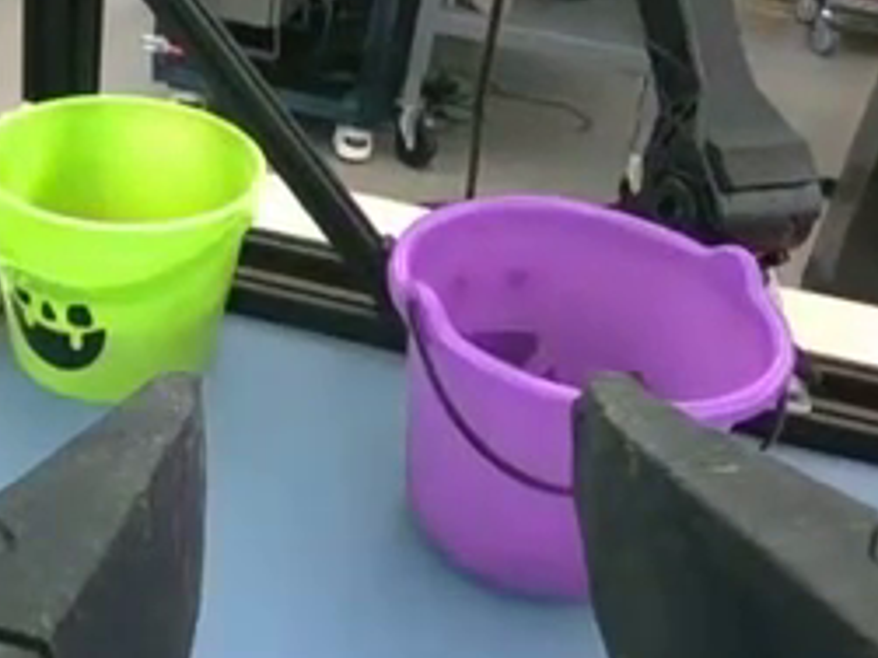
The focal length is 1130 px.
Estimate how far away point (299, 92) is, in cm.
302.2
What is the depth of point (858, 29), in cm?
418.1
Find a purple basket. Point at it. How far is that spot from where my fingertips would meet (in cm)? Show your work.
Where the fingertips would meet: pixel (396, 416), depth: about 10.9 cm
Purple basket: pixel (554, 292), depth: about 55.2 cm
Ahead = object depth - fingertip depth = 55.2 - 10.9 = 44.3 cm
Right of the fingertips: about 12.0 cm
Down from the fingertips: about 1.5 cm
Distance = sqrt(ahead^2 + right^2 + down^2) = sqrt(44.3^2 + 12.0^2 + 1.5^2) = 45.9 cm
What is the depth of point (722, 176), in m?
0.555
